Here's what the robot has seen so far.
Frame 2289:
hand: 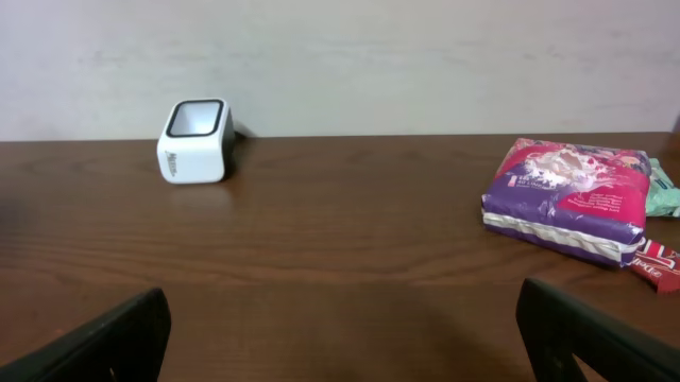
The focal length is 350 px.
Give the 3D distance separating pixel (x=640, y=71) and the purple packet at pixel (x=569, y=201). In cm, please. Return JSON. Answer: {"answer_cm": 39.4}
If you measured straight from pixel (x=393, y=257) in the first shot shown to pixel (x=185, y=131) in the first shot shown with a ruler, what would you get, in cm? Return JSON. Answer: {"answer_cm": 33.1}
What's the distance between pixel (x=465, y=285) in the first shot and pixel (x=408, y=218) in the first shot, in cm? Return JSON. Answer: {"answer_cm": 11.0}
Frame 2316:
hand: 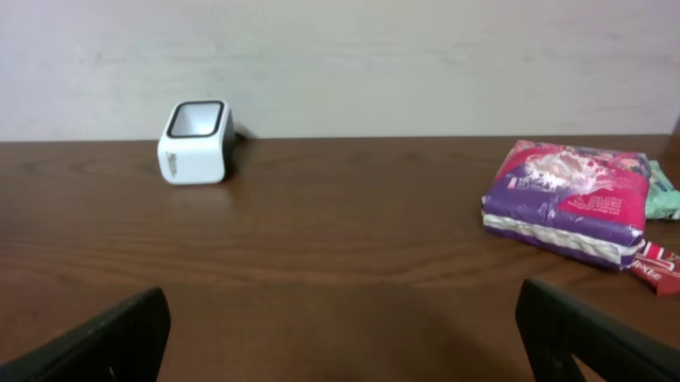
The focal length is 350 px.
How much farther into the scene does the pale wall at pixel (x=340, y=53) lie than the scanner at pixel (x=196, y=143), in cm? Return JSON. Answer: {"answer_cm": 8.5}
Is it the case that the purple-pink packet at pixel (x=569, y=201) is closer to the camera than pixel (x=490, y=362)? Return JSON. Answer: {"answer": false}
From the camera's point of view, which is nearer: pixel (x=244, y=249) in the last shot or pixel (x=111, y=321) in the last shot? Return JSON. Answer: {"answer": "pixel (x=111, y=321) in the last shot"}
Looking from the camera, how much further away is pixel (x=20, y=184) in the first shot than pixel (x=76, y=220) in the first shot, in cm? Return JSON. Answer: {"answer_cm": 8.4}
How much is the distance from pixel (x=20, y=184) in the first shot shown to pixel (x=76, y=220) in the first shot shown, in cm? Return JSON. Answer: {"answer_cm": 17.7}
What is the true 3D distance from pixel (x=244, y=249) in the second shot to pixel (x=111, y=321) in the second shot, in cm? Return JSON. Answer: {"answer_cm": 29.8}
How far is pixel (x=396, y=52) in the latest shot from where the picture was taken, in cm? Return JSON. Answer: {"answer_cm": 53.4}
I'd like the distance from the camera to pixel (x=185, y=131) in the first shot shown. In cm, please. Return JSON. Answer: {"answer_cm": 47.5}
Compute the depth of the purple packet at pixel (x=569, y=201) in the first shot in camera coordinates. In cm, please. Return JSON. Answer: {"answer_cm": 31.7}
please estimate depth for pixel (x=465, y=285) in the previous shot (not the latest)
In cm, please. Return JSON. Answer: {"answer_cm": 31.0}
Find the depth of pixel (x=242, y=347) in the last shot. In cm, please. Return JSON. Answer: {"answer_cm": 26.8}
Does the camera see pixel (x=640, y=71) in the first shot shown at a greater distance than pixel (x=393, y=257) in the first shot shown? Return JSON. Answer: {"answer": true}
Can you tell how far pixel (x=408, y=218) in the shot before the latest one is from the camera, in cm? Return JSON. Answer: {"answer_cm": 40.0}
